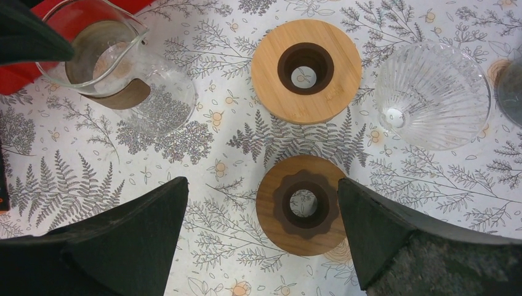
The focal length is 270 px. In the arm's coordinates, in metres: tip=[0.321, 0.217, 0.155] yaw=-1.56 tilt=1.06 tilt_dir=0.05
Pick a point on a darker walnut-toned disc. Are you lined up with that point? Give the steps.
Darker walnut-toned disc: pixel (301, 205)
Going straight down, the gripper lands at: (273, 191)
Gap right in the picture ≈ 0.029 m
Gap up in the picture ≈ -0.013 m
Picture right, in the arm's axes = (cos(yaw), sin(yaw)) = (cos(-1.56), sin(-1.56)) = (0.011, -1.000)
Picture up, in the arm's axes = (-sin(yaw), cos(yaw)) = (1.000, 0.011)
Move = gap right · picture right + gap up · picture up = 0.029 · (0.011, -1.000) + (-0.013) · (1.000, 0.011) = (-0.013, -0.029) m
New position = tip + move = (0.321, 0.217) + (-0.013, -0.029) = (0.308, 0.188) m
Distance to move = √((-0.013)² + (-0.029)²) = 0.032 m
Lined up (within 0.02 m)? 0.032 ≥ 0.02, so no
